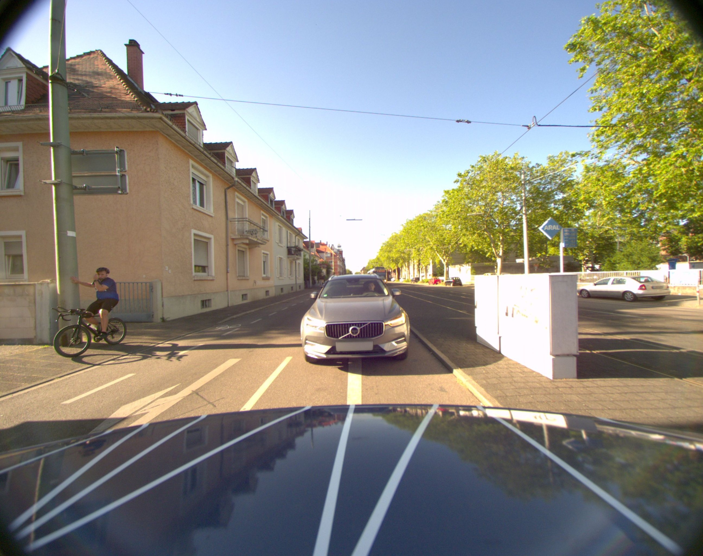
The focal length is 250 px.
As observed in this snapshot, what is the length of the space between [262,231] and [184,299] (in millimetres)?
7923

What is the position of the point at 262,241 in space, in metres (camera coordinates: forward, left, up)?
(17.14, 6.24, 2.73)

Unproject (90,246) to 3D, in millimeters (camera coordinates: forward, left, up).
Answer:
(9128, 9704, 1270)

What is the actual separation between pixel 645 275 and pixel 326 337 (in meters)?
23.8

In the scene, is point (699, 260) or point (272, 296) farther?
point (699, 260)

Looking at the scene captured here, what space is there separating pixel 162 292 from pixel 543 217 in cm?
3625

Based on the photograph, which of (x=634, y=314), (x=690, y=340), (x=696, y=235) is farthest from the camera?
(x=696, y=235)

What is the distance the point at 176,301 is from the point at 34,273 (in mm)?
5017

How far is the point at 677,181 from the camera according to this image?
41.6ft

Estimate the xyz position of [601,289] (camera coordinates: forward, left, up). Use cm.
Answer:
(1531, -1541, -54)

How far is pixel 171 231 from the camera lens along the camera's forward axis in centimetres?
989

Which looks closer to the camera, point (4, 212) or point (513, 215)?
point (4, 212)

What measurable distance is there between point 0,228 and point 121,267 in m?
4.74

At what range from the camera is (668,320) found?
303 inches

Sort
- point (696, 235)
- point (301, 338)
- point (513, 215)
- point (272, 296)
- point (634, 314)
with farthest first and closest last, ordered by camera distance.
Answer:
point (696, 235)
point (513, 215)
point (272, 296)
point (634, 314)
point (301, 338)

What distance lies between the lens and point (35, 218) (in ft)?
30.2

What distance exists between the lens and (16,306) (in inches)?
229

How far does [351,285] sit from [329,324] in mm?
1766

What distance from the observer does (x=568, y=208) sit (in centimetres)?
2476

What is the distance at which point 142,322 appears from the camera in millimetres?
8896

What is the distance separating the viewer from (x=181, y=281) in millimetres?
10358

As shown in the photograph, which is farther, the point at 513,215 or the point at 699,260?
the point at 699,260

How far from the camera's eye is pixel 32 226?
362 inches
